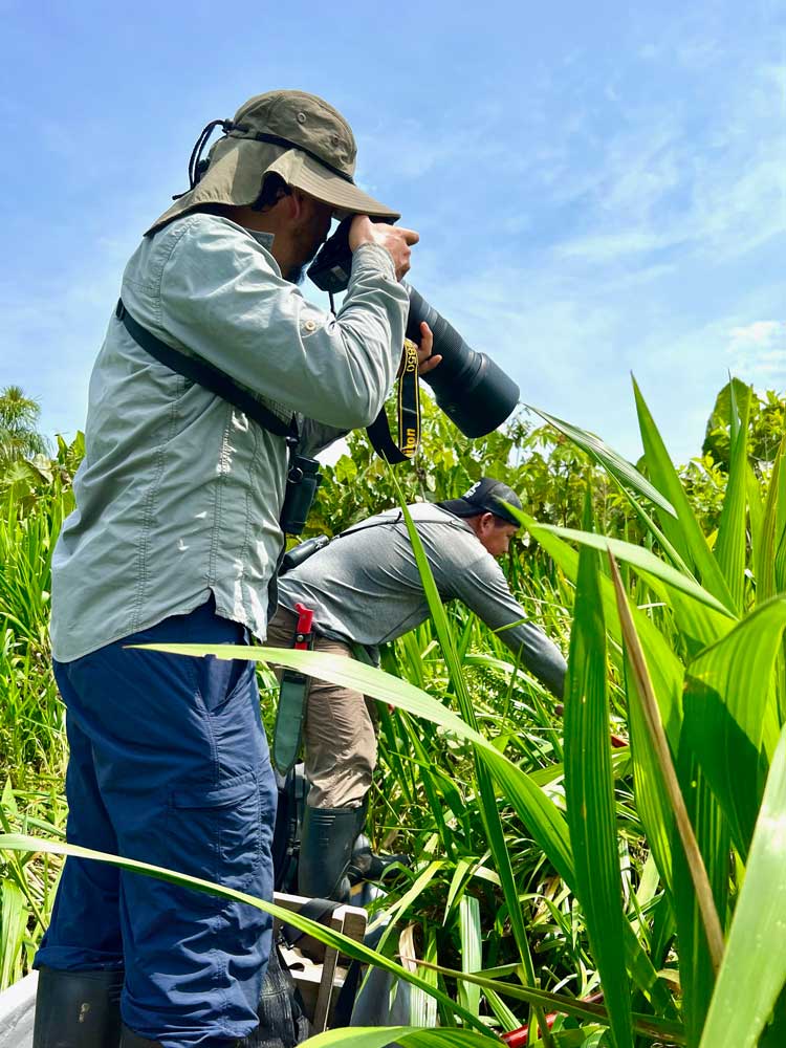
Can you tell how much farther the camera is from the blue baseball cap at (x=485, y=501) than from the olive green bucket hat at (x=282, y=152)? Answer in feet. The blue baseball cap at (x=485, y=501) sits 5.2ft further back.
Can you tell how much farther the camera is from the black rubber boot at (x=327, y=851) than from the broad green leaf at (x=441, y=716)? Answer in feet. The black rubber boot at (x=327, y=851) sits 5.7ft further back.
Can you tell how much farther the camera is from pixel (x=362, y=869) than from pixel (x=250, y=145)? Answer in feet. Pixel (x=362, y=869) sits 3.3ft further back.
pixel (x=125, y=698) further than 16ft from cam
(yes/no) No.
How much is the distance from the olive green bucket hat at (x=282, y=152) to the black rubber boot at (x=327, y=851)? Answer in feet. Roughly 5.5ft.
